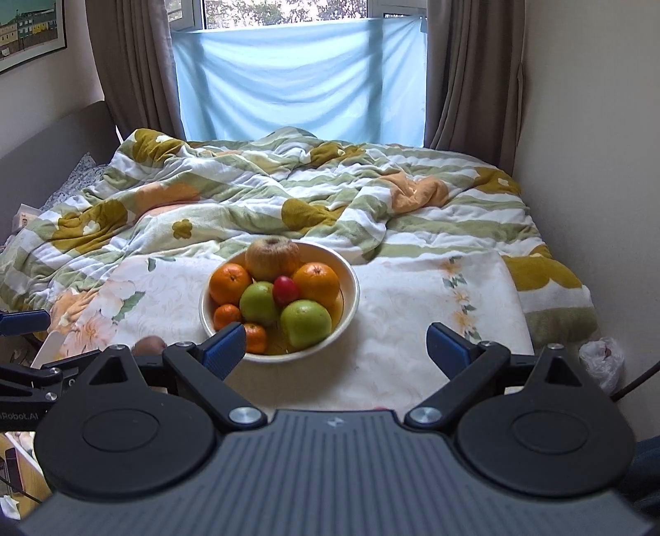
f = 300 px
what depth is the spot at pixel (x=94, y=202) at
88.0 centimeters.
what depth is the spot at pixel (x=350, y=238) at
68.6 centimeters.
what depth is the spot at pixel (x=380, y=142) at
149.9 centimeters.
what depth is the spot at pixel (x=496, y=107) at
112.8 centimeters.
what depth is the spot at pixel (x=408, y=170) at
106.8 centimeters.
what depth is the spot at pixel (x=411, y=125) at
143.4 centimeters.
Can you tell how far the spot at pixel (x=481, y=80) is from the camera?
107.7 centimeters.
